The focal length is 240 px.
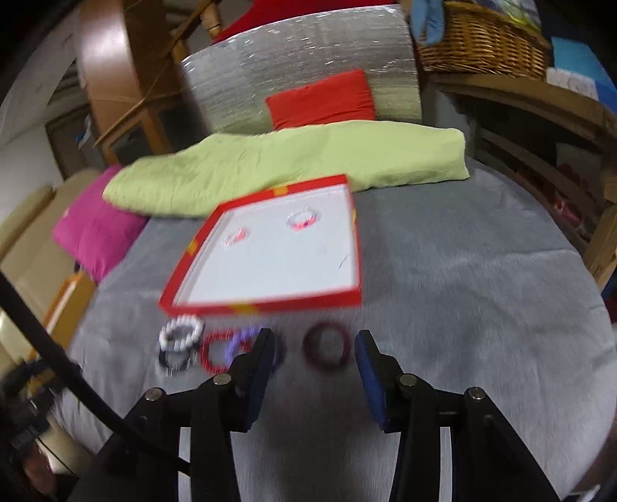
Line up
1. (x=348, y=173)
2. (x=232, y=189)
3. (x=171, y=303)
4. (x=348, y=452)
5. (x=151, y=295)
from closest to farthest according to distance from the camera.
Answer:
(x=348, y=452) → (x=171, y=303) → (x=151, y=295) → (x=348, y=173) → (x=232, y=189)

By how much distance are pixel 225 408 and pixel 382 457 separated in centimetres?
14.2

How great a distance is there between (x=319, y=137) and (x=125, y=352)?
0.549 metres

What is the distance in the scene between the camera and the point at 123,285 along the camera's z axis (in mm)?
389

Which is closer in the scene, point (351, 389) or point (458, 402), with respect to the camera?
point (458, 402)

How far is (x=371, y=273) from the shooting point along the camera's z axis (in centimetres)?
26.7

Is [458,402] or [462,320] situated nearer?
[458,402]

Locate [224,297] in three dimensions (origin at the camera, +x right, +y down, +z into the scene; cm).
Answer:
(-11.3, 3.3, 28.8)

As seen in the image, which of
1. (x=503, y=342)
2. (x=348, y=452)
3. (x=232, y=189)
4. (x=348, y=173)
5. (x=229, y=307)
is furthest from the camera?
(x=232, y=189)

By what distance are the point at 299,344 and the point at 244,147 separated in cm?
54.5

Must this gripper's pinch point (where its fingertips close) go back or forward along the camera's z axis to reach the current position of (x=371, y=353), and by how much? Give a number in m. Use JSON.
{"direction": "back", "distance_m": 0.037}

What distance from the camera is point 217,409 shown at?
61mm

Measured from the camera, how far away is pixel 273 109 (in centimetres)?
79.0

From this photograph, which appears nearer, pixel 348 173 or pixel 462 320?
pixel 462 320

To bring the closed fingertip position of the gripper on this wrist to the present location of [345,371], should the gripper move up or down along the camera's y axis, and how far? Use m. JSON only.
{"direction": "down", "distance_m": 0.050}

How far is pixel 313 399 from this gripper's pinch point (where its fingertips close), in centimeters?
8.7

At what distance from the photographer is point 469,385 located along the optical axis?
15.0 centimetres

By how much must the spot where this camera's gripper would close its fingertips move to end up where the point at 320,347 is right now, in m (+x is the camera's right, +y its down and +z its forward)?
(0.007, 0.034, 0.085)

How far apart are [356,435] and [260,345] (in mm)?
119

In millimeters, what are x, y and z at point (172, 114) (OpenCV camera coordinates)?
(-643, -720, 768)

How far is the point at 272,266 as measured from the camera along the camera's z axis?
0.307 m

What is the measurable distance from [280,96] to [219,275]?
2.707 ft

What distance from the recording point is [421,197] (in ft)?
1.197

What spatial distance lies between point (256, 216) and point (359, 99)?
65.2cm

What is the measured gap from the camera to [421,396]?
6.4 centimetres

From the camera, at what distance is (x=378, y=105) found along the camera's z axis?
0.738 m

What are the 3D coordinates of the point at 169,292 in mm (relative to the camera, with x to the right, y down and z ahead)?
(-207, 30, 299)
